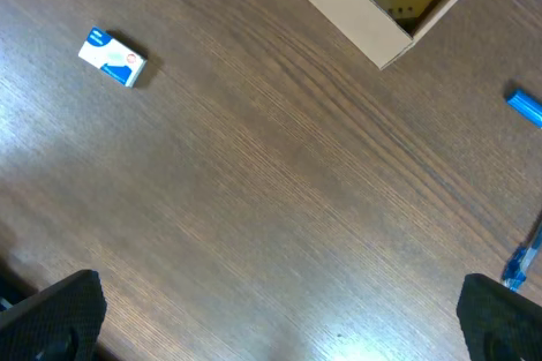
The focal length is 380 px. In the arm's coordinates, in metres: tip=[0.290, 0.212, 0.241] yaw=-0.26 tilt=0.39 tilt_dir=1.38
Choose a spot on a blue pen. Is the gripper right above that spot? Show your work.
Blue pen: pixel (520, 262)
Spot straight below the gripper: (292, 179)
Offset right in the image ≈ 0.206 m
Offset up in the image ≈ -0.074 m
Image right, in the arm's axes = (cos(yaw), sin(yaw)) = (cos(-0.26), sin(-0.26)) = (0.966, -0.257)
Image up, in the arm's axes = (-sin(yaw), cos(yaw)) = (0.257, 0.966)
Move = offset right × image right + offset up × image up = 0.206 × (0.966, -0.257) + (-0.074) × (0.257, 0.966) = (0.180, -0.124) m
New position = tip + move = (0.290, 0.212) + (0.180, -0.124) = (0.470, 0.088) m
Distance to move = √(0.180² + (-0.124)²) = 0.219 m
Lined up (within 0.02 m)? 0.219 ≥ 0.02, so no
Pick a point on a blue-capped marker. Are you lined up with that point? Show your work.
Blue-capped marker: pixel (533, 111)
Spot straight below the gripper: (292, 179)
Offset right in the image ≈ 0.207 m
Offset up in the image ≈ 0.061 m
Image right, in the arm's axes = (cos(yaw), sin(yaw)) = (cos(-0.26), sin(-0.26)) = (0.966, -0.257)
Image up, in the arm's axes = (-sin(yaw), cos(yaw)) = (0.257, 0.966)
Move = offset right × image right + offset up × image up = 0.207 × (0.966, -0.257) + 0.061 × (0.257, 0.966) = (0.216, 0.006) m
New position = tip + move = (0.290, 0.212) + (0.216, 0.006) = (0.506, 0.218) m
Distance to move = √(0.216² + 0.006²) = 0.216 m
Lined up (within 0.02 m)? 0.216 ≥ 0.02, so no
